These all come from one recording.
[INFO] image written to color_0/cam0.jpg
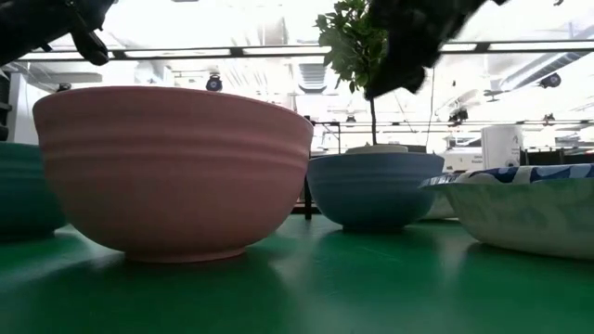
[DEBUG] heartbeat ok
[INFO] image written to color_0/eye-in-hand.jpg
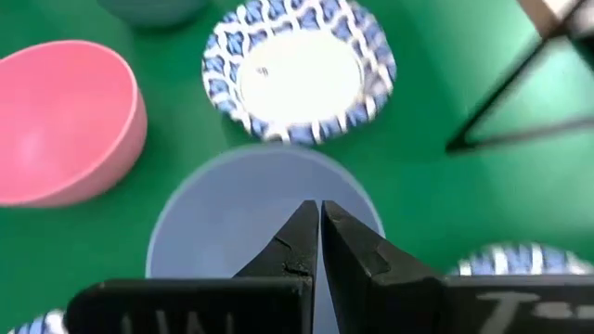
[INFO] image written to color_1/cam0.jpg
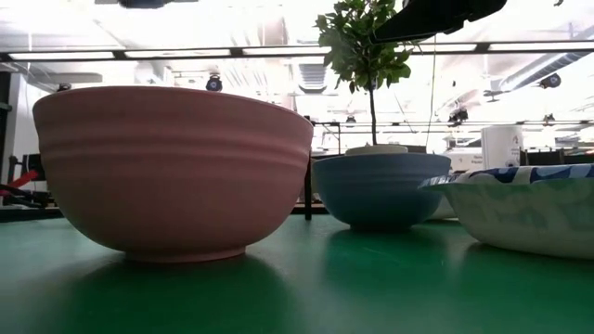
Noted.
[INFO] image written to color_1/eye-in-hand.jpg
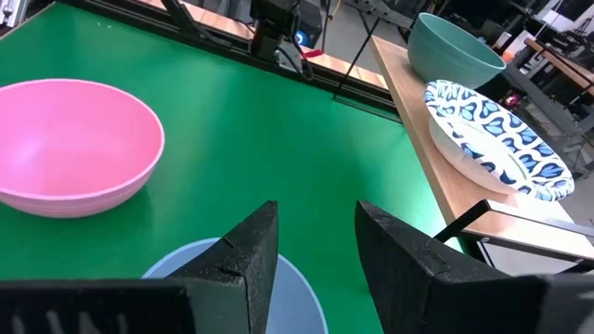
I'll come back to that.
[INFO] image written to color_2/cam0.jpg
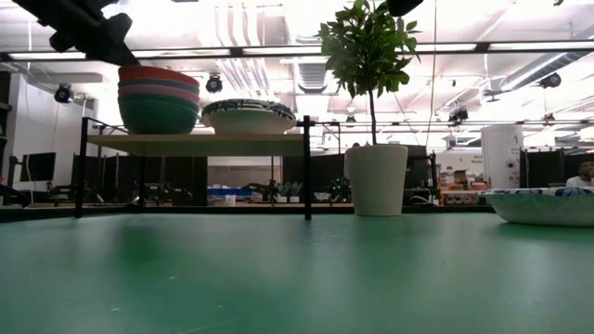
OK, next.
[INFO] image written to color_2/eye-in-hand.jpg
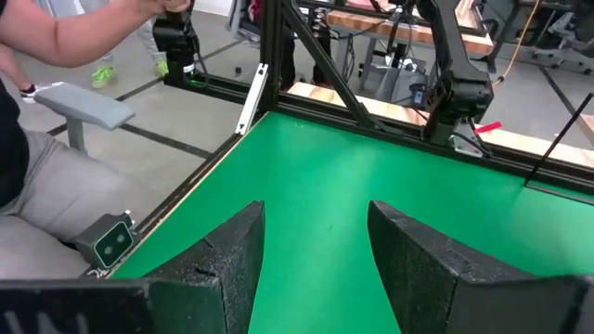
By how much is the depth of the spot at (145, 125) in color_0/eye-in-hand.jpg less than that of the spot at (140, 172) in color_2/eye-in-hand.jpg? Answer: 144.5 centimeters
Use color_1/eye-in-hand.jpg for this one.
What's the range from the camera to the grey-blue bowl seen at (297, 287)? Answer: 25.6 centimeters
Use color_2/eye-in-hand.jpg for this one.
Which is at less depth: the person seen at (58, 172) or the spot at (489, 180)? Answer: The spot at (489, 180)
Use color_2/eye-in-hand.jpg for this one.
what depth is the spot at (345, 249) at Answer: 40.4 centimeters
